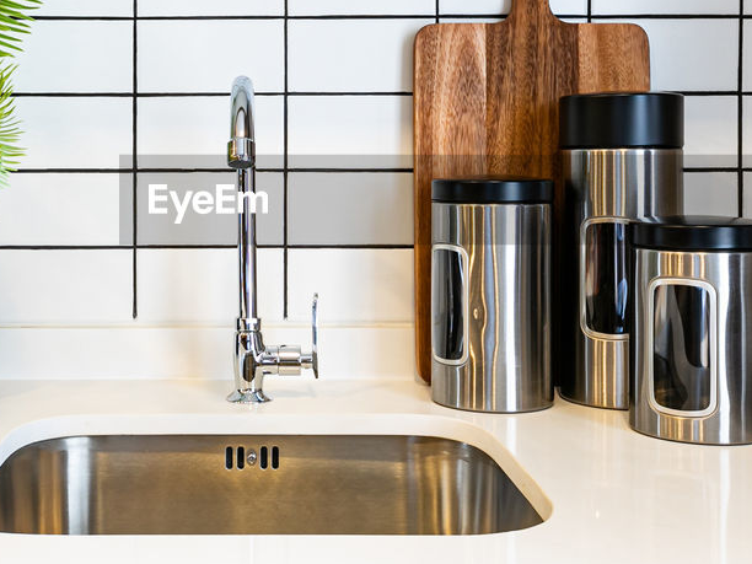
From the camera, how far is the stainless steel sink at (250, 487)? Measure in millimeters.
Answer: approx. 893 mm
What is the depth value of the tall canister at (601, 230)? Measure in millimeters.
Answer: approx. 904 mm
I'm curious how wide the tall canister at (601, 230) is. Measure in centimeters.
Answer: approx. 10.3 cm
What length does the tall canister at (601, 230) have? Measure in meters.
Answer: approx. 0.269 m
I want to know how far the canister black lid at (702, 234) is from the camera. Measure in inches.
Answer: approx. 31.2 in
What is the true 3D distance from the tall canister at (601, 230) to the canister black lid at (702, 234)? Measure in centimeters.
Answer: approx. 12.1 cm
